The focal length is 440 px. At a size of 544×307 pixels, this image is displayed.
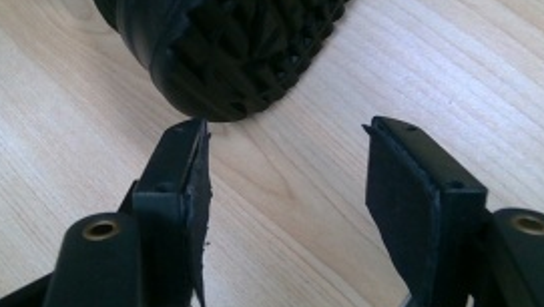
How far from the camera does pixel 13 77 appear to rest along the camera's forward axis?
198 mm

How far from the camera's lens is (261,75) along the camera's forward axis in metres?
0.162

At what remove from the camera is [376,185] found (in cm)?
10.1

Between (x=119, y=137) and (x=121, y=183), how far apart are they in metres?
0.021

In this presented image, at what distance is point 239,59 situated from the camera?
147 mm

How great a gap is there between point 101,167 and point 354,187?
110 millimetres

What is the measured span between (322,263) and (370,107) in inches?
2.74

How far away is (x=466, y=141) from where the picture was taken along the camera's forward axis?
188mm

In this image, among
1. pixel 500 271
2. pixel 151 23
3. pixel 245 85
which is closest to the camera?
pixel 500 271

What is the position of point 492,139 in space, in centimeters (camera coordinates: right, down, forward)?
(9.3, -0.6, 18.8)

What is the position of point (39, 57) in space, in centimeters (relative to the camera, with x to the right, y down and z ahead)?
(-11.1, -4.6, 19.9)

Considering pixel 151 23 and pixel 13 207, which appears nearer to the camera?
pixel 151 23

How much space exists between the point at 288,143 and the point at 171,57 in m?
0.078

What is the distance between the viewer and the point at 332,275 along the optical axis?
0.596 ft

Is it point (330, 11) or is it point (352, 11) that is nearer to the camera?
point (330, 11)

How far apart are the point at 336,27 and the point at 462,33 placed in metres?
0.056

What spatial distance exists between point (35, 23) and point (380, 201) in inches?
7.40

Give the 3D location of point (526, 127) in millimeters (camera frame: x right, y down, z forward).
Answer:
(108, -11, 188)

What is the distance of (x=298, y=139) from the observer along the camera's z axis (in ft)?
0.624

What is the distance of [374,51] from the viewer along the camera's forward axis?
0.641 feet

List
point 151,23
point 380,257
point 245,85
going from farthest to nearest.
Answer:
point 380,257
point 245,85
point 151,23

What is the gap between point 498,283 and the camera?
0.066m

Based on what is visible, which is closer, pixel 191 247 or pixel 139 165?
pixel 191 247
